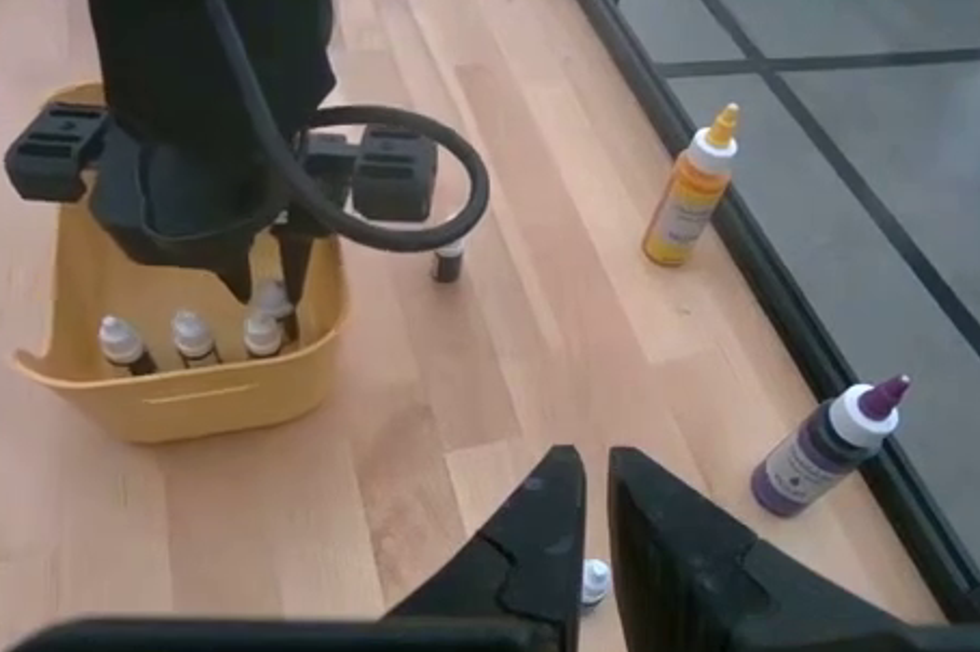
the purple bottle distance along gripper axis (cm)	21.8
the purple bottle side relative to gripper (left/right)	right
